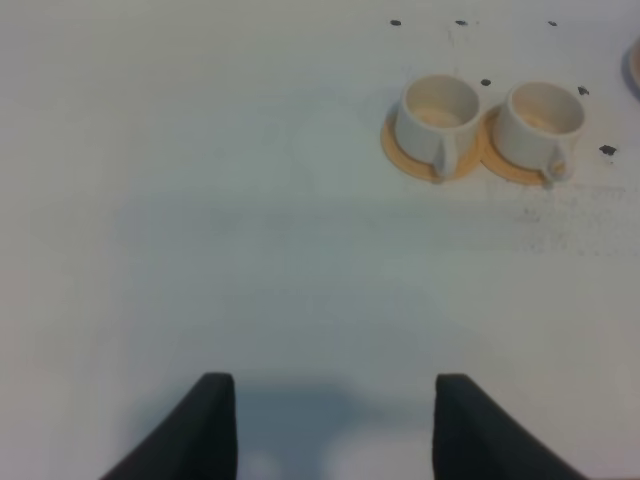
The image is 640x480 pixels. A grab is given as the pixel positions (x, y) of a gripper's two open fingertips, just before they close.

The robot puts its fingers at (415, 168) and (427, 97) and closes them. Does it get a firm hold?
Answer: No

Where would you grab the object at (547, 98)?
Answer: [[494, 101], [518, 180]]

